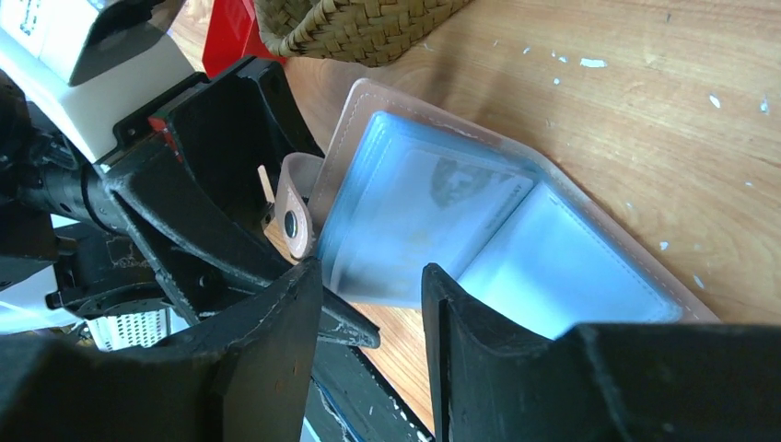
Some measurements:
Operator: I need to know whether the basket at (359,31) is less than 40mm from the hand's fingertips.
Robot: Nope
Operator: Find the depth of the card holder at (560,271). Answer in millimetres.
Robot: Approximately 151mm
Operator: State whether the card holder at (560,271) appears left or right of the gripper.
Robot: Right
